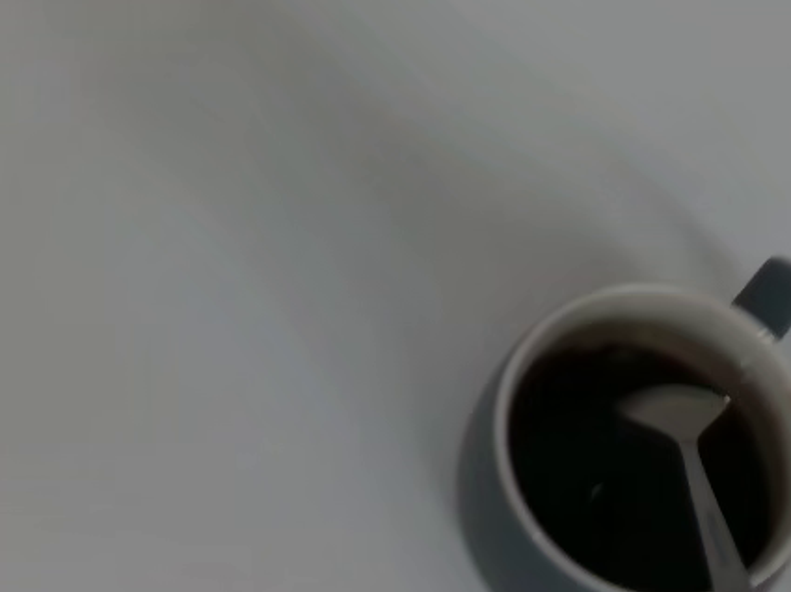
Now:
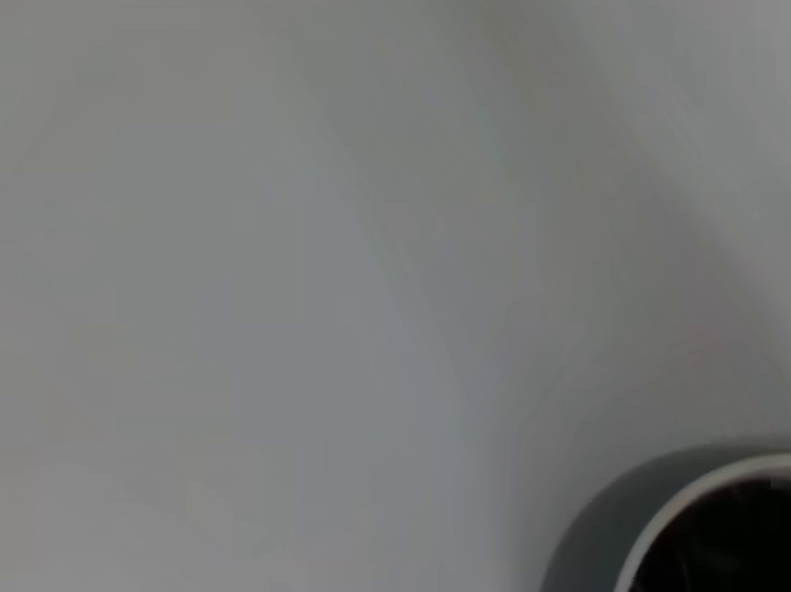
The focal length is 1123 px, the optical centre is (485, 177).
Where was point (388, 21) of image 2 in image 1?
[292, 55]
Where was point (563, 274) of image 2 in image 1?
[462, 230]
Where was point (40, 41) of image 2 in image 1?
[3, 106]
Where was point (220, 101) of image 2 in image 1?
[161, 133]
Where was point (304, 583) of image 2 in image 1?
[279, 500]
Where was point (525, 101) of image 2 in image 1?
[413, 102]
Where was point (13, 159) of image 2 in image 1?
out of view
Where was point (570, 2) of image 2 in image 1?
[439, 23]
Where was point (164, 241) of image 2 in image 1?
[127, 248]
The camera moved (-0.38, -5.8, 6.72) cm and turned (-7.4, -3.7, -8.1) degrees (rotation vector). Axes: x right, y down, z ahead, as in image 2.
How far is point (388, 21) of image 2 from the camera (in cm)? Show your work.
In image 1: (292, 55)
Lens distortion: small
With the camera's turn undone = (292, 55) rotated by (7.4, 3.7, 8.1) degrees = (392, -114)
Shift in y = -114 − 21 = -135 px
Pixels from centre = -114 − 177 = -291 px
Depth = (focal length × move down − pixels from centre × move ahead) / shift = (1123 × (-5.8) − (-291) × 6.72) / (-135) = (-6513.4 − (-1955.52)) / (-135) = -4557.88 / (-135) = 33.8 cm
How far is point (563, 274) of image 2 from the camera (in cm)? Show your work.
In image 1: (462, 230)
Lens distortion: small
With the camera's turn undone = (462, 230) rotated by (7.4, 3.7, 8.1) degrees = (537, 86)
Shift in y = 86 − 274 = -188 px
Pixels from centre = 86 − 177 = -91 px
Depth = (focal length × move down − pixels from centre × move ahead) / shift = (1123 × (-5.8) − (-91) × 6.72) / (-188) = (-6513.4 − (-611.52)) / (-188) = -5901.88 / (-188) = 31.4 cm
